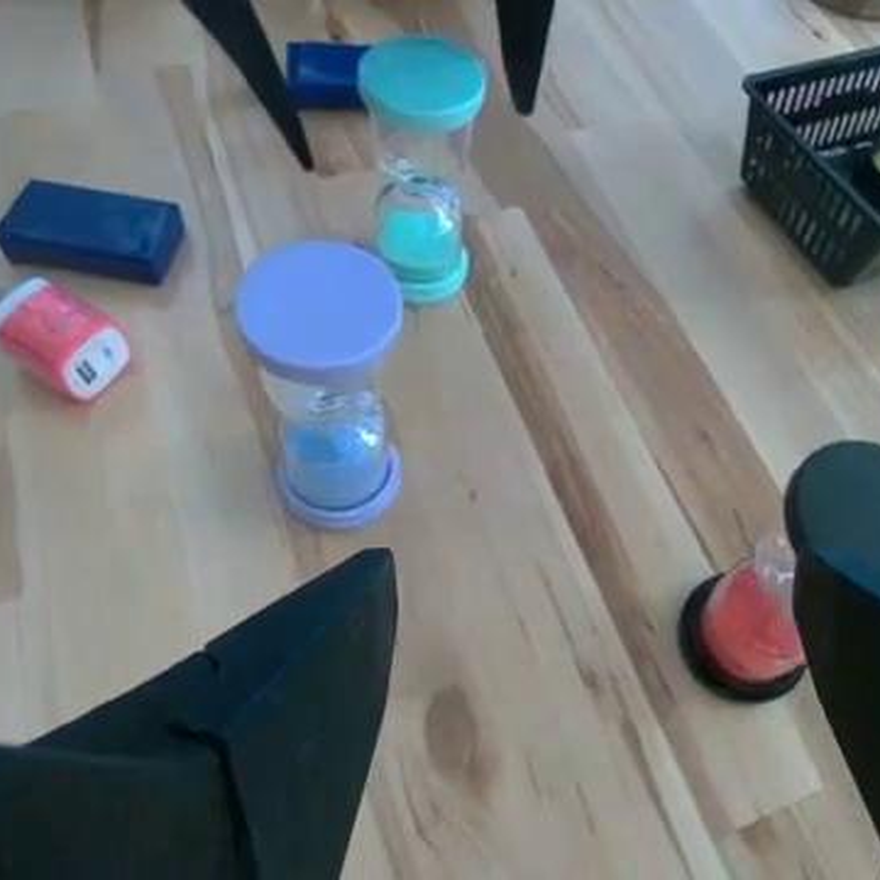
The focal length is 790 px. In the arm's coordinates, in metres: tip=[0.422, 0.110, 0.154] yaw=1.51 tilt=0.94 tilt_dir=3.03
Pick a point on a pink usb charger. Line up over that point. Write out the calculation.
Pink usb charger: pixel (59, 338)
Where the gripper would land: (534, 785)
Gap right in the picture ≈ -0.172 m
Gap up in the picture ≈ 0.136 m
Picture right, in the arm's axes = (cos(yaw), sin(yaw)) = (cos(1.51), sin(1.51)) = (0.061, 0.998)
Picture up, in the arm's axes = (-sin(yaw), cos(yaw)) = (-0.998, 0.061)
Move = gap right × picture right + gap up × picture up = -0.172 × (0.061, 0.998) + 0.136 × (-0.998, 0.061) = (-0.146, -0.163) m
New position = tip + move = (0.422, 0.110) + (-0.146, -0.163) = (0.276, -0.053) m
Length of the move = √((-0.146)² + (-0.163)²) = 0.219 m
Already lined up (within 0.02 m)? 0.219 ≥ 0.02, so no
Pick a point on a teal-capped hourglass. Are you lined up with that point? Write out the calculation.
Teal-capped hourglass: pixel (416, 167)
Where the gripper would land: (534, 785)
Gap right in the picture ≈ -0.051 m
Gap up in the picture ≈ 0.204 m
Picture right, in the arm's axes = (cos(yaw), sin(yaw)) = (cos(1.51), sin(1.51)) = (0.061, 0.998)
Picture up, in the arm's axes = (-sin(yaw), cos(yaw)) = (-0.998, 0.061)
Move = gap right × picture right + gap up × picture up = -0.051 × (0.061, 0.998) + 0.204 × (-0.998, 0.061) = (-0.207, -0.038) m
New position = tip + move = (0.422, 0.110) + (-0.207, -0.038) = (0.215, 0.072) m
Length of the move = √((-0.207)² + (-0.038)²) = 0.210 m
Lined up (within 0.02 m)? 0.210 ≥ 0.02, so no
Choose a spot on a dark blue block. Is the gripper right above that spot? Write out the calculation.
Dark blue block: pixel (91, 231)
Where the gripper would land: (534, 785)
Gap right in the picture ≈ -0.183 m
Gap up in the picture ≈ 0.199 m
Picture right, in the arm's axes = (cos(yaw), sin(yaw)) = (cos(1.51), sin(1.51)) = (0.061, 0.998)
Picture up, in the arm's axes = (-sin(yaw), cos(yaw)) = (-0.998, 0.061)
Move = gap right × picture right + gap up × picture up = -0.183 × (0.061, 0.998) + 0.199 × (-0.998, 0.061) = (-0.210, -0.170) m
New position = tip + move = (0.422, 0.110) + (-0.210, -0.170) = (0.212, -0.060) m
Length of the move = √((-0.210)² + (-0.170)²) = 0.270 m
Lined up (within 0.02 m)? 0.270 ≥ 0.02, so no
